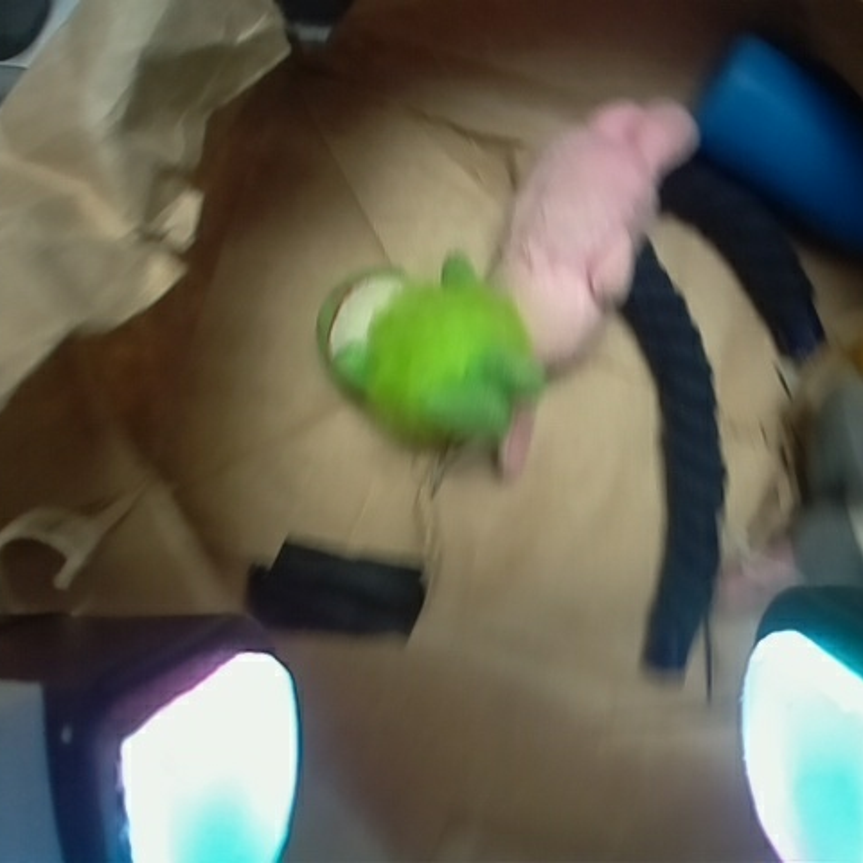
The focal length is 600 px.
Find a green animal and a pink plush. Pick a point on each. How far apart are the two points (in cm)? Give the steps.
Green animal: at (434, 355), depth ≈ 14.4 cm
Pink plush: at (585, 202), depth ≈ 15.6 cm
Offset in the image plane ≈ 5.8 cm
Depth offset = 15.6 - 14.4 = 1.2 cm
Distance = √(offset in the image plane² + depth offset²) = √(5.8² + 1.2²) = 5.9 cm
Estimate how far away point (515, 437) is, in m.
0.183
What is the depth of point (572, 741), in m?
0.192
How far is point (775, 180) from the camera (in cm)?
17.2
